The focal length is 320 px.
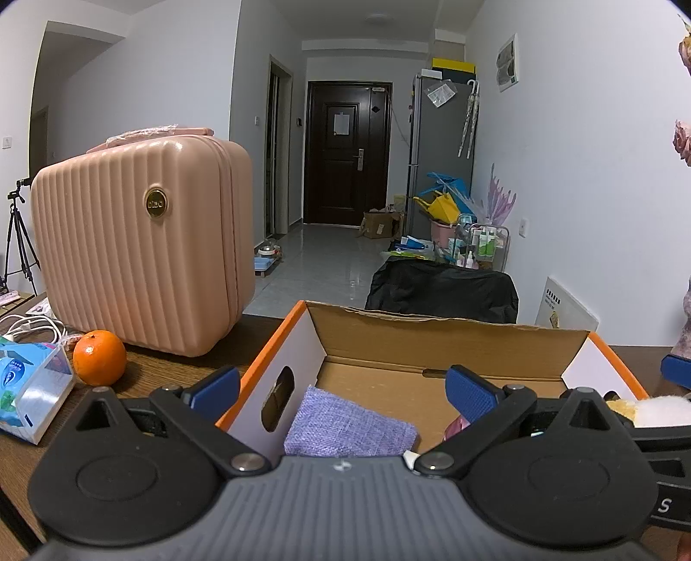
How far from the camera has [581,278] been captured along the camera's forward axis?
94.3 cm

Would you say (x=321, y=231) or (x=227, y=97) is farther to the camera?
(x=321, y=231)

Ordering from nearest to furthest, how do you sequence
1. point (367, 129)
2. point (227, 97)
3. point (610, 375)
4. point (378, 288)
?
point (610, 375), point (378, 288), point (227, 97), point (367, 129)

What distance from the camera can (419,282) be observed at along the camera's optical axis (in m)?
1.081

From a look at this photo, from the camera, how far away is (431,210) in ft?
8.077

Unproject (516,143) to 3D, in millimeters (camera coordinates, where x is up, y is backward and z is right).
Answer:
(849, -1555, 1007)

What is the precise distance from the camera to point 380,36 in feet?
10.491

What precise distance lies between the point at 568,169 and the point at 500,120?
1022 millimetres

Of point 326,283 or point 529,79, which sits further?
point 326,283

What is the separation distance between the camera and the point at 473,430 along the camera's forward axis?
7.1cm

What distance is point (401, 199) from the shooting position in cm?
426.7

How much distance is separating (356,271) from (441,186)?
3.483ft

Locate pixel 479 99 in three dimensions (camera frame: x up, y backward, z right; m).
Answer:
(1.608, -2.227, 1.149)

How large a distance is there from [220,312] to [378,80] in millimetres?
4541

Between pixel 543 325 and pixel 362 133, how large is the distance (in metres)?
3.817

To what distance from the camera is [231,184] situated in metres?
0.310

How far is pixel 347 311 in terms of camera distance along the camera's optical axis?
1.067 feet
